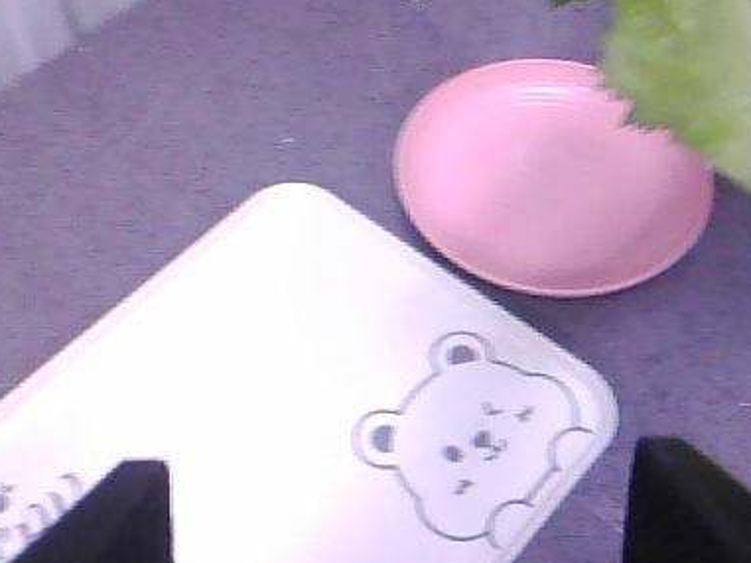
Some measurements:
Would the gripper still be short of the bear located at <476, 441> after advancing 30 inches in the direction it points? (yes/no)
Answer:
no
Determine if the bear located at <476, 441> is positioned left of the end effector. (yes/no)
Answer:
no
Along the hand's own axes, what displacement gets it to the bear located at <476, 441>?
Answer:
2.0 inches to the right / 8.3 inches down / 13.9 inches forward
